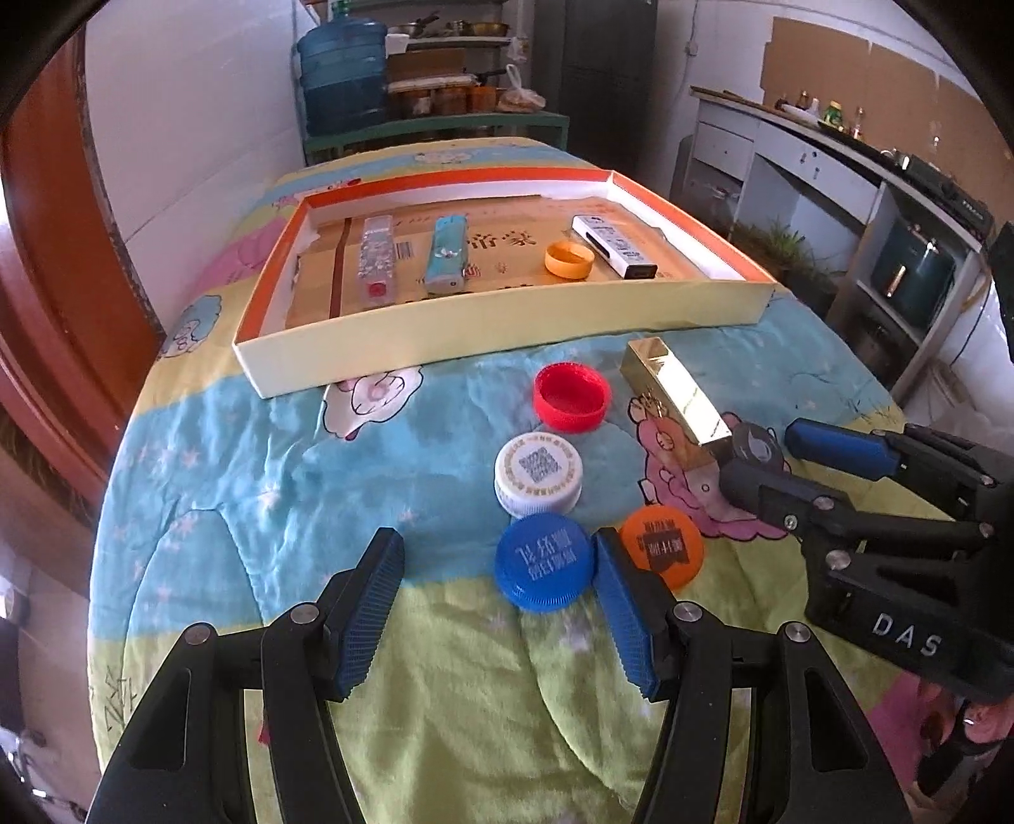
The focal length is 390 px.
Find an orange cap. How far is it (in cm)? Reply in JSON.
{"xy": [663, 542], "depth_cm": 11.0}
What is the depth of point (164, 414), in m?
0.153
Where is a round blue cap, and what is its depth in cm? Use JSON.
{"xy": [544, 565], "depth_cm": 10.6}
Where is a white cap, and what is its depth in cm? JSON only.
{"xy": [537, 470], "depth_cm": 12.6}
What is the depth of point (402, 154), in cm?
50.1
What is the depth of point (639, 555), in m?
0.108
